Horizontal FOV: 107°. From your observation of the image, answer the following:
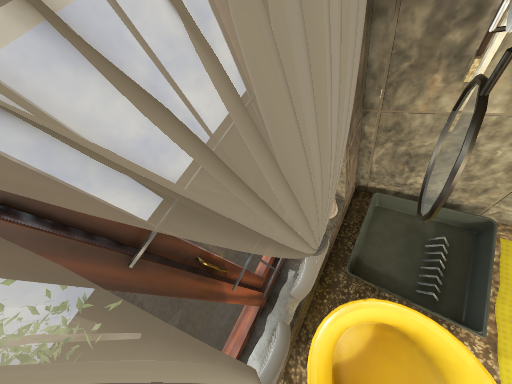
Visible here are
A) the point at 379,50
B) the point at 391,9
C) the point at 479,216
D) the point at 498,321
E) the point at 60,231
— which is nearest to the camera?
the point at 60,231

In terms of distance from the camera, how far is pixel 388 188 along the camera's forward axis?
85.8 cm

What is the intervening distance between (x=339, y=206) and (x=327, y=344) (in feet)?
1.65

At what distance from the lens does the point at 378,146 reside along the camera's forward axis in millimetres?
694

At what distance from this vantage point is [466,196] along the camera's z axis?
68.8 cm

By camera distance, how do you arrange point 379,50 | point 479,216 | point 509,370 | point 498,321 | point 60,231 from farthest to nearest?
1. point 479,216
2. point 498,321
3. point 509,370
4. point 379,50
5. point 60,231

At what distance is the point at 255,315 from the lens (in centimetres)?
70.1

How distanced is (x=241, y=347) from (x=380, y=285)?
1.879ft

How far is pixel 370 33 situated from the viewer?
44.2 cm

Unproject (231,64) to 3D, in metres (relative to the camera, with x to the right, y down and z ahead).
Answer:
(-0.428, -2.227, 3.322)

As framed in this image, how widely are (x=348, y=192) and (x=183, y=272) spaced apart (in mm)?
745

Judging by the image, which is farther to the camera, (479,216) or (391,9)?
(479,216)

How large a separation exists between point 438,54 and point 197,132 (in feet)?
10.23

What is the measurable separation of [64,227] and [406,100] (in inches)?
30.05

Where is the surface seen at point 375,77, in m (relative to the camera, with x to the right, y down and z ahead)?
(0.322, -0.308, 0.512)

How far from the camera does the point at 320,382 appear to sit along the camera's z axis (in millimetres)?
573

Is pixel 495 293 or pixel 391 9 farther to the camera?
pixel 495 293

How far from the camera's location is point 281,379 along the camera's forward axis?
0.71 meters

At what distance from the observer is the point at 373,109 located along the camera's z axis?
1.930 ft

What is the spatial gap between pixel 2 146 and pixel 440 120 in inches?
114.72

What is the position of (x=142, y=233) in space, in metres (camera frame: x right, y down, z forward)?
(-0.178, 0.065, 0.298)

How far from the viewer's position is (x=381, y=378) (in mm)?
621
